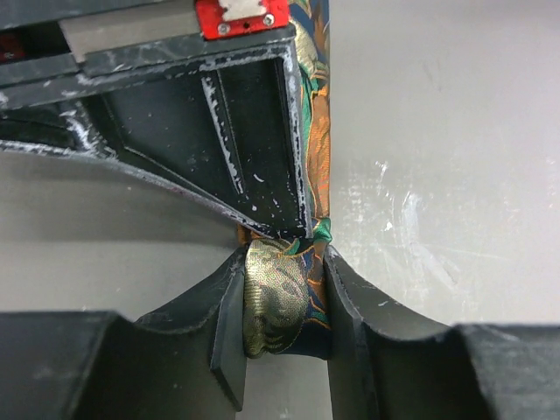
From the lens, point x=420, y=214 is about 6.5 inches away.
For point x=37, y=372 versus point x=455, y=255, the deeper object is point x=455, y=255.
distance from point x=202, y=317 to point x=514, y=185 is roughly 6.7 inches
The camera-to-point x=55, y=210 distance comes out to 5.8 inches.
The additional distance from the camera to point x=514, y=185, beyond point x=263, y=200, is 2.1 inches.
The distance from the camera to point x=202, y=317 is 2.9 inches.
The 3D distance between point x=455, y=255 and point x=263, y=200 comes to 4.0 inches.
